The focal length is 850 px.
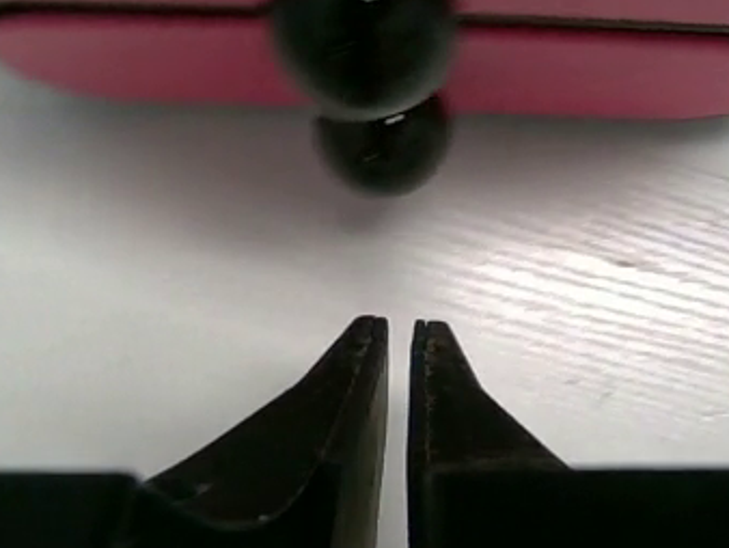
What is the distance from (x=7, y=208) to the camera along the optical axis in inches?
9.00

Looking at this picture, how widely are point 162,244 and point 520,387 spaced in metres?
0.099

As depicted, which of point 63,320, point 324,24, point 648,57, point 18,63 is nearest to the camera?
point 324,24

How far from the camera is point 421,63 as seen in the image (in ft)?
0.422

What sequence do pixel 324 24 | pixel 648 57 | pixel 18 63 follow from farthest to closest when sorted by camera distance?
pixel 18 63 → pixel 648 57 → pixel 324 24

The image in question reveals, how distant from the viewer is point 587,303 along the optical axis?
0.214 m

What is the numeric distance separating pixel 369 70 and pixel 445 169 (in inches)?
3.81

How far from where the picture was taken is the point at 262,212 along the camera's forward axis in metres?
0.223

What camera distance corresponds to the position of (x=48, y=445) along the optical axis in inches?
8.66

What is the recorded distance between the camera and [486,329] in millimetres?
215

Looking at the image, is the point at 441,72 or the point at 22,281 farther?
the point at 22,281

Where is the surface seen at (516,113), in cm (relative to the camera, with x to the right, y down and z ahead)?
(3.8, -4.0, 20.7)

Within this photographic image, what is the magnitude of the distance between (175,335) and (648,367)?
120mm

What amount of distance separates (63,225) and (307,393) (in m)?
0.141

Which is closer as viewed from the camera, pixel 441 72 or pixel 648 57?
pixel 441 72

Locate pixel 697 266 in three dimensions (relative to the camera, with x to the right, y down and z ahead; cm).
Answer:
(8.6, -0.2, 21.3)

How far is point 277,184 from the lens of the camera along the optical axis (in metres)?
0.224

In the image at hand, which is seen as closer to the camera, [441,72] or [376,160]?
[441,72]

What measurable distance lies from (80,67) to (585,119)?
12.6 centimetres

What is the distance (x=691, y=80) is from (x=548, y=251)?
0.188ft

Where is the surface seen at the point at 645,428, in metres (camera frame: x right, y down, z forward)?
(0.071, 0.039, 0.209)

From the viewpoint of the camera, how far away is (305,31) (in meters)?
0.123

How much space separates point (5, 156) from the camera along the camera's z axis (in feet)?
0.756
